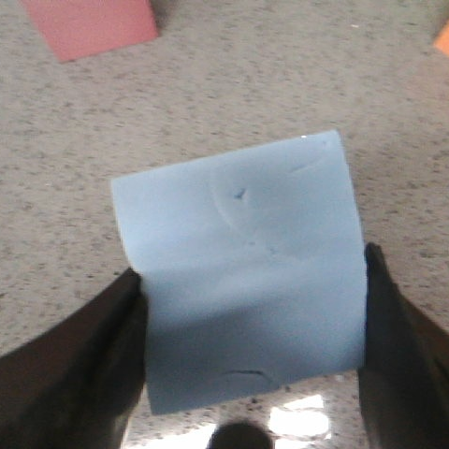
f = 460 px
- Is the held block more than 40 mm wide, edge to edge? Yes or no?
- Yes.
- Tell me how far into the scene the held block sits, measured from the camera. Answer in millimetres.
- 107 mm.
